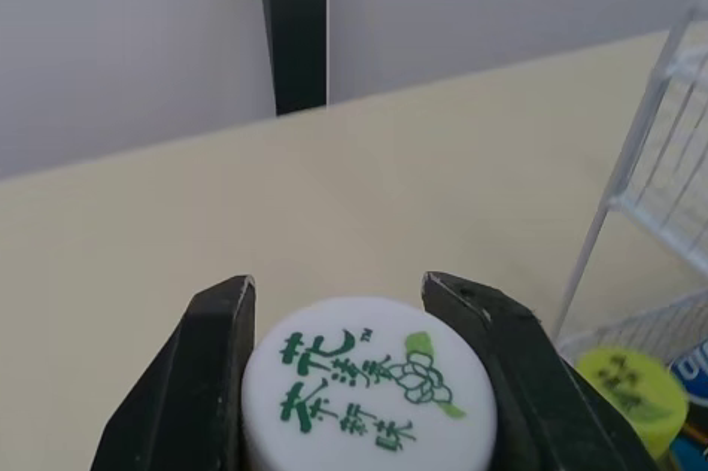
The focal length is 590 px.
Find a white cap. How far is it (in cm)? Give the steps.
Position in the image: (368, 407)
Opposite edges: (247, 452), (494, 430)
Span in the image = √((494 − 247)² + (452 − 430)²) = 248 px
Real span ≈ 2.8 cm
Depth = focal length × real span / span in the image = 590 × 2.8 / 248 = 6.7 cm
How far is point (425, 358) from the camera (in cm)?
7.2
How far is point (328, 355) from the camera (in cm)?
7.3
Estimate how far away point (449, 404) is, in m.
0.067
